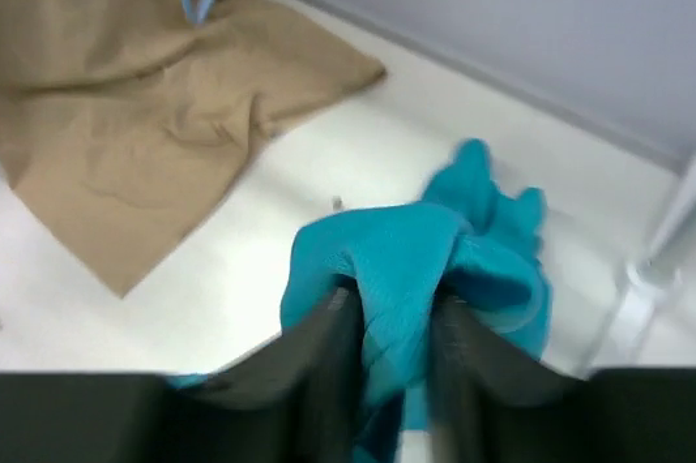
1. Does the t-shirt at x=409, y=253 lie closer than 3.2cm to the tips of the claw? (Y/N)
Y
